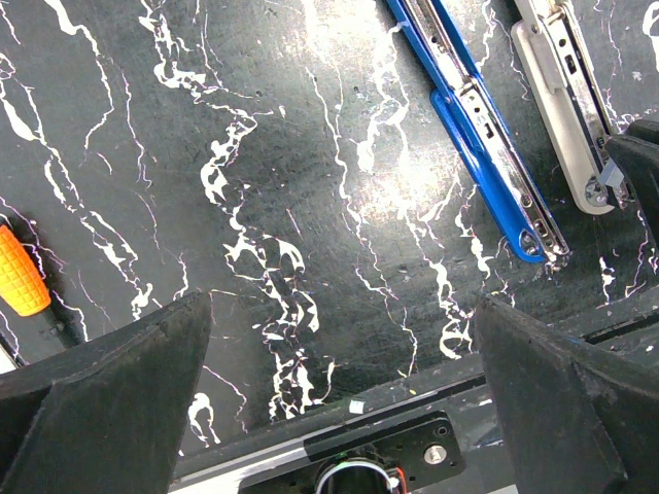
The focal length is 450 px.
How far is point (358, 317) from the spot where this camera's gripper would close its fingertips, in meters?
0.20

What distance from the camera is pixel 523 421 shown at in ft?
0.35

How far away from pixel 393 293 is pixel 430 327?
45 millimetres

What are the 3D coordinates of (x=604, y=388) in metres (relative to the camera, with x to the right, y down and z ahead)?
(0.048, 0.024, 0.074)

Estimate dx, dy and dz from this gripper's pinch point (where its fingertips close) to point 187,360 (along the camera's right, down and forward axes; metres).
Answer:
(-0.045, 0.014, -0.018)

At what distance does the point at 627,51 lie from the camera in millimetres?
297

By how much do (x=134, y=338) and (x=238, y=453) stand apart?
327 millimetres

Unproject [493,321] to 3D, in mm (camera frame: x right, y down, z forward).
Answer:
(49, 22, 130)

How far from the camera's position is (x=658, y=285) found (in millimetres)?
357

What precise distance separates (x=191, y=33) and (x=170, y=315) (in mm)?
225

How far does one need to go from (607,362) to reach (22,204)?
0.35 m

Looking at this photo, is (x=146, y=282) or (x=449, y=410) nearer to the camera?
(x=146, y=282)

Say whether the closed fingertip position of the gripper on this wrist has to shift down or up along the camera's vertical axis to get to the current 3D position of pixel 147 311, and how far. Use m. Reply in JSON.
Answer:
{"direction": "down", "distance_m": 0.029}

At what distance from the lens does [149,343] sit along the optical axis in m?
0.11

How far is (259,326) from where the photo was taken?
348 millimetres

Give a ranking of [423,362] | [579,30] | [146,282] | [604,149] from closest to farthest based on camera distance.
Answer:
[579,30] < [604,149] < [146,282] < [423,362]

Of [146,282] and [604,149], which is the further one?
[146,282]

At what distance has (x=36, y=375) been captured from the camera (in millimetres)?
82

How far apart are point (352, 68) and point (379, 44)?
0.075 ft

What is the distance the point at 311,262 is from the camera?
13.13 inches

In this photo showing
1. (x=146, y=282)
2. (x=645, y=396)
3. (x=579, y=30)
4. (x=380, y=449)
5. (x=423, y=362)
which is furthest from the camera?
(x=380, y=449)

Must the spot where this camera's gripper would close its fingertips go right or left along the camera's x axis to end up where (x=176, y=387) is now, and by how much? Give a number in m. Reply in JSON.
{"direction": "left", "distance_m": 0.046}

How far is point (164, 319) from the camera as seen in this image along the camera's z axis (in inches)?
4.63

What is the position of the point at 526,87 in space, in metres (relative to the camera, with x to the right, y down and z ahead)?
(0.137, -0.110, 0.302)

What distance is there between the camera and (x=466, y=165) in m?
0.31

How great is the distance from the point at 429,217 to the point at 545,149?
0.316 ft

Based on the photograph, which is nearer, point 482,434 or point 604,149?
point 604,149
